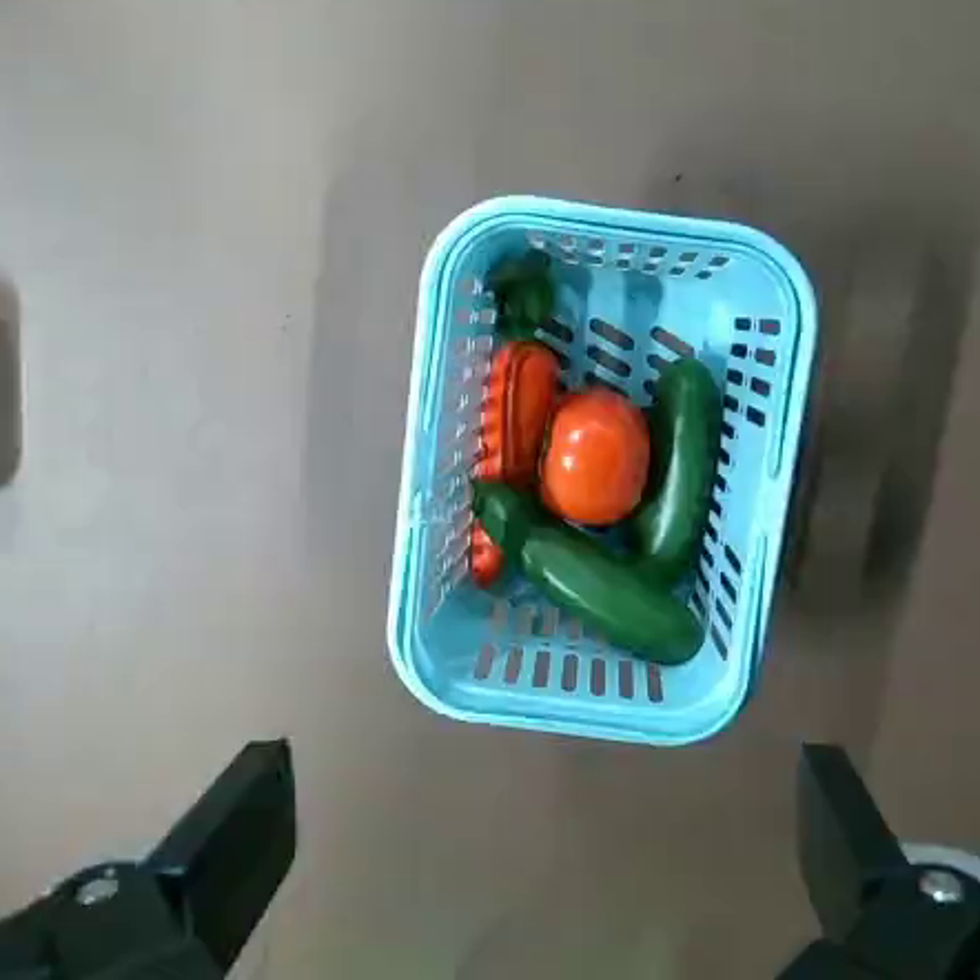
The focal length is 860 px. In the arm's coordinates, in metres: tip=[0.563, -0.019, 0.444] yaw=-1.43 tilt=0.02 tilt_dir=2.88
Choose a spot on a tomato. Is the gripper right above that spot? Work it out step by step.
Tomato: pixel (597, 460)
Going straight down, the gripper lands at: (592, 460)
Offset right in the picture ≈ 0.003 m
Offset up in the picture ≈ 0.001 m
Picture right, in the arm's axes = (cos(yaw), sin(yaw)) = (cos(-1.43), sin(-1.43)) = (0.140, -0.990)
Picture up, in the arm's axes = (-sin(yaw), cos(yaw)) = (0.990, 0.140)
Move = offset right × picture right + offset up × picture up = 0.003 × (0.140, -0.990) + 0.001 × (0.990, 0.140) = (0.001, -0.003) m
New position = tip + move = (0.563, -0.019) + (0.001, -0.003) = (0.564, -0.022) m
Length of the move = √(0.001² + (-0.003)²) = 0.003 m
Lined up (within 0.02 m)? 0.003 < 0.02, so yes
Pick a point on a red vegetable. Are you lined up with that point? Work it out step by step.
Red vegetable: pixel (513, 417)
Going straight down, the gripper lands at: (592, 460)
Offset right in the picture ≈ -0.050 m
Offset up in the picture ≈ 0.023 m
Picture right, in the arm's axes = (cos(yaw), sin(yaw)) = (cos(-1.43), sin(-1.43)) = (0.140, -0.990)
Picture up, in the arm's axes = (-sin(yaw), cos(yaw)) = (0.990, 0.140)
Move = offset right × picture right + offset up × picture up = -0.050 × (0.140, -0.990) + 0.023 × (0.990, 0.140) = (0.016, 0.053) m
New position = tip + move = (0.563, -0.019) + (0.016, 0.053) = (0.579, 0.034) m
Length of the move = √(0.016² + 0.053²) = 0.055 m
Lined up (within 0.02 m)? 0.055 ≥ 0.02, so no
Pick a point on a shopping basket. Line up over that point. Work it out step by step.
Shopping basket: pixel (601, 703)
Going straight down, the gripper lands at: (592, 460)
Offset right in the picture ≈ 0.004 m
Offset up in the picture ≈ -0.126 m
Picture right, in the arm's axes = (cos(yaw), sin(yaw)) = (cos(-1.43), sin(-1.43)) = (0.140, -0.990)
Picture up, in the arm's axes = (-sin(yaw), cos(yaw)) = (0.990, 0.140)
Move = offset right × picture right + offset up × picture up = 0.004 × (0.140, -0.990) + (-0.126) × (0.990, 0.140) = (-0.124, -0.022) m
New position = tip + move = (0.563, -0.019) + (-0.124, -0.022) = (0.439, -0.041) m
Length of the move = √((-0.124)² + (-0.022)²) = 0.126 m
Lined up already (within 0.02 m)? 0.126 ≥ 0.02, so no
